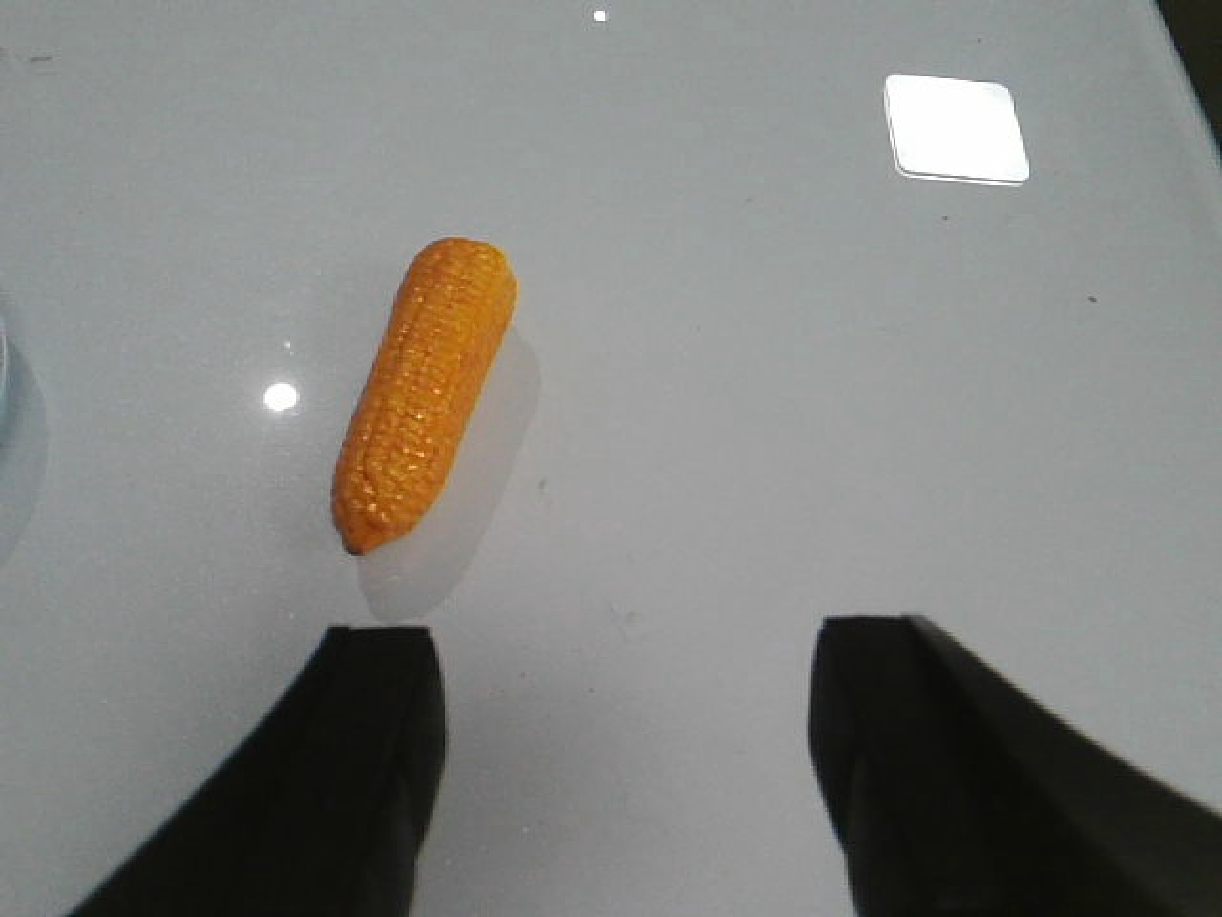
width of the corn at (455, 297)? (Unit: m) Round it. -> 0.04 meters.
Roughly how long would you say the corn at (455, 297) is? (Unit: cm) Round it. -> 13 centimeters.
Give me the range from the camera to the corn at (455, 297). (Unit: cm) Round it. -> 36 centimeters.
